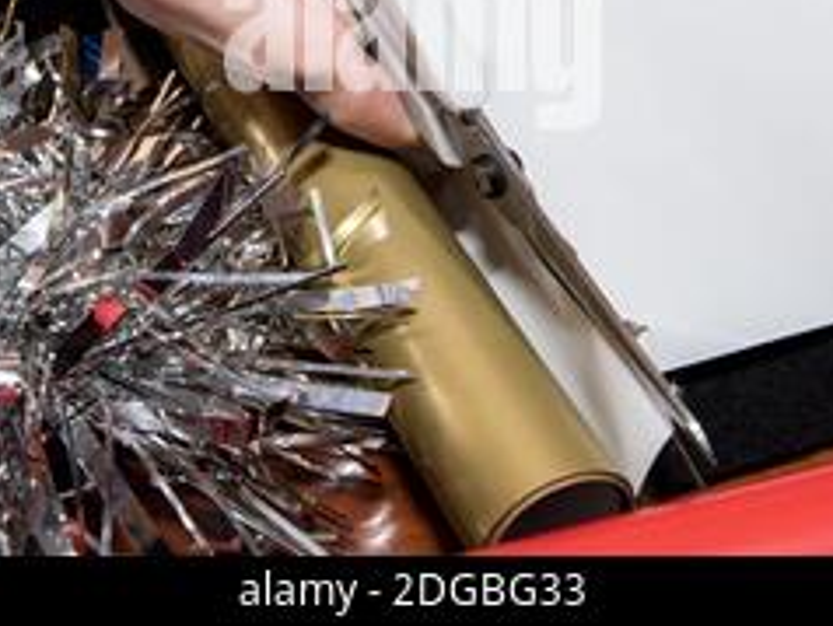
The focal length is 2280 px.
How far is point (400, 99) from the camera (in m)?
0.550
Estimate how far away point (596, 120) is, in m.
0.596
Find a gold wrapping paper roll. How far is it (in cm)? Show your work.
Pixel: (446, 340)
Opposite edges: (183, 43), (568, 519)
Size in pixels = sqrt((568 - 183)**2 + (519 - 43)**2) = 612 px
Physical size ~ 13.6 cm
Distance = focal length * physical size / size in pixels = 2280 * 13.6 / 612 = 50.7 cm
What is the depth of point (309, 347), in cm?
52.9
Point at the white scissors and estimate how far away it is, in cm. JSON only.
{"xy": [432, 57], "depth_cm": 54.1}
